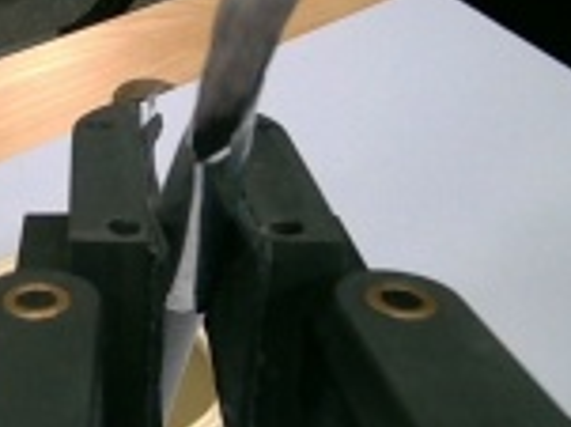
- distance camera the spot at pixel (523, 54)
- around 23 inches
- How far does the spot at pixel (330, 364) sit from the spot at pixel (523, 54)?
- around 22 inches
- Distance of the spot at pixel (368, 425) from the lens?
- around 3 inches
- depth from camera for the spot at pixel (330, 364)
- around 3 inches
